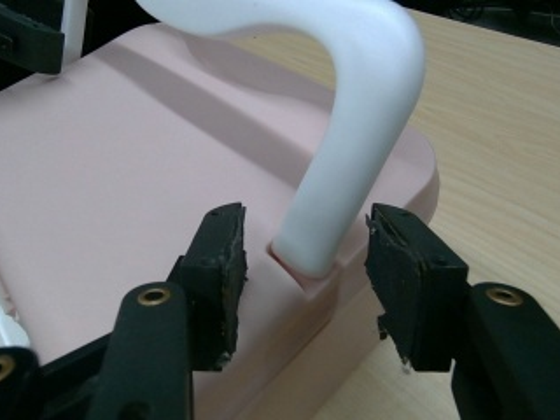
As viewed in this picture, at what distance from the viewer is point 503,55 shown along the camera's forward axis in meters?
0.42

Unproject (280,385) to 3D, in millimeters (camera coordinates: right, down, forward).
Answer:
(0, 57, 123)

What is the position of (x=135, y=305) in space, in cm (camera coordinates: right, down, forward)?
(-2.5, 1.6, 6.5)

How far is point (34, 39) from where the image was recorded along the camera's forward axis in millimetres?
180

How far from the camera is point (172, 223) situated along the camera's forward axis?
132mm

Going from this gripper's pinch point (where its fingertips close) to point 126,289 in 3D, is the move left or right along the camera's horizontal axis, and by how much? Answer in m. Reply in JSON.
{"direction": "left", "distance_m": 0.051}

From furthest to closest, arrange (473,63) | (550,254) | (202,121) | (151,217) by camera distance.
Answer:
(473,63)
(550,254)
(202,121)
(151,217)

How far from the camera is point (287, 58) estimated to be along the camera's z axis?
0.47 metres

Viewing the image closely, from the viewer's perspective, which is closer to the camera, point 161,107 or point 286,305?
point 286,305

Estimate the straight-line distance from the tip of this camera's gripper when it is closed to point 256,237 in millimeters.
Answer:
16

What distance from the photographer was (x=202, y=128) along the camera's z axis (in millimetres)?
172

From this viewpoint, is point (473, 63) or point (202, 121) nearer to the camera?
point (202, 121)

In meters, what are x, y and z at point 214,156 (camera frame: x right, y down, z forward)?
(-0.028, -0.023, 0.161)

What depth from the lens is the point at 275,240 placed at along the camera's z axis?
106mm

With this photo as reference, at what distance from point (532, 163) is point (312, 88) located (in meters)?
0.24

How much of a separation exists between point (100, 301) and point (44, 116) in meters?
0.13

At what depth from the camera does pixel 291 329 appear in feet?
0.33

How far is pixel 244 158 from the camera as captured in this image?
0.16 m

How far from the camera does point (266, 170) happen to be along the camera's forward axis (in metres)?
0.15

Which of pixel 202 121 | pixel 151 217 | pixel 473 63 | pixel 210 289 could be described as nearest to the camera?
pixel 210 289

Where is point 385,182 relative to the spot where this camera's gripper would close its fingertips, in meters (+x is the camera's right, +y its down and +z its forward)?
(0.031, -0.016, 0.026)

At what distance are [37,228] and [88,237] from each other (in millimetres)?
23

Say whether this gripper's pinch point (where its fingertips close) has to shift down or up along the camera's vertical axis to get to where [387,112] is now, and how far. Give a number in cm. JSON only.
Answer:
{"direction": "up", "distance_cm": 3.0}

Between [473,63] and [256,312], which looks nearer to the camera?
[256,312]

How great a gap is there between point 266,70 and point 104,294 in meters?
0.14

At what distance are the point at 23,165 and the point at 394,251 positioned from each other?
6.55 inches

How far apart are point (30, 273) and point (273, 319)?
86 millimetres
